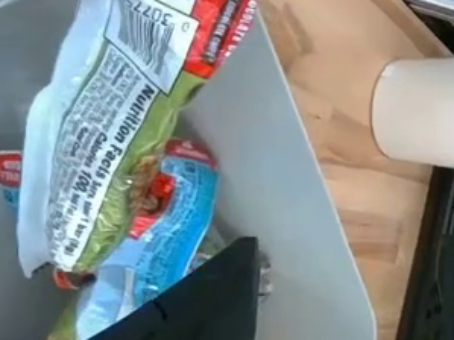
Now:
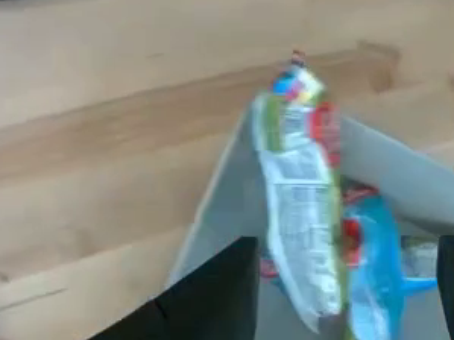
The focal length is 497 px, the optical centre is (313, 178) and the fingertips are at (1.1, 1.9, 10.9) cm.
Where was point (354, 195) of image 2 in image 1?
[188, 151]
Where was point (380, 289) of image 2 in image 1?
[147, 283]
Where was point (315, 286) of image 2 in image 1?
[59, 216]
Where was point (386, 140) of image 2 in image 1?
[288, 97]
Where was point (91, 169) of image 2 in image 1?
out of view
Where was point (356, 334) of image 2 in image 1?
[77, 325]
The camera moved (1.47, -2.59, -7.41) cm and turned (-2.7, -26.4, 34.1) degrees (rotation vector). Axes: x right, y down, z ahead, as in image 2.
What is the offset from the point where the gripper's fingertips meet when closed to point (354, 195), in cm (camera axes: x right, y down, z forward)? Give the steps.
In image 1: (188, 151)
Lens distortion: small
With the camera's turn undone = (188, 151) rotated by (2.7, 26.4, -34.1) degrees = (407, 136)
Disparity in y = 136 − 195 = -59 px
Pixels from centre = 136 − 178 = -42 px
Depth = (focal length × move down − pixels from centre × move ahead) ÷ disparity = (497 × (-2.59) − (-42) × (-7.41)) ÷ (-59) = (-1287.23 − 311.22) ÷ (-59) = -1598.45 ÷ (-59) = 27.1 cm
Right of the camera = (x − centre x) × depth ÷ focal length = (354 − 313) × 27.1 ÷ 497 = 2.2 cm
Down from the camera = (y − centre y) × depth ÷ focal length = (195 − 178) × 27.1 ÷ 497 = 0.9 cm
Offset = (right, down, depth) − fingertips = (2.2, 0.9, 27.1) − (1.1, 1.9, 10.9) = (1.1, -1.0, 16.2) cm
Between the fingers? no
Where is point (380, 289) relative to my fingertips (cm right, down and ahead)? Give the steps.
In image 1: (147, 283)
Lens distortion: small
With the camera's turn undone = (147, 283) rotated by (2.7, 26.4, -34.1) degrees = (448, 265)
Disparity in x = 448 − 380 = 68 px
Pixels from centre = 448 − 313 = 135 px
Depth = (focal length × move right − pixels from centre × move ahead) ÷ disparity = (497 × 1.47 − 135 × (-7.41)) ÷ 68 = (730.59 − (-1000.35)) ÷ 68 = 1730.94 ÷ 68 = 25.5 cm
Right of the camera = (x − centre x) × depth ÷ focal length = (380 − 313) × 25.5 ÷ 497 = 3.4 cm
Down from the camera = (y − centre y) × depth ÷ focal length = (289 − 178) × 25.5 ÷ 497 = 5.7 cm
Offset = (right, down, depth) − fingertips = (3.4, 5.7, 25.5) − (1.1, 1.9, 10.9) = (2.3, 3.8, 14.6) cm
Between the fingers? no
